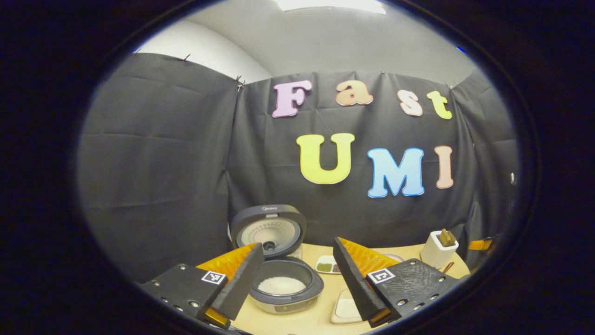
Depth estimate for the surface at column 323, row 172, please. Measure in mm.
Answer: 872 millimeters
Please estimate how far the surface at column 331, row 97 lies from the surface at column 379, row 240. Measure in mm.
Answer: 1118 millimeters
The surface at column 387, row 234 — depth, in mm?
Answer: 755 millimeters
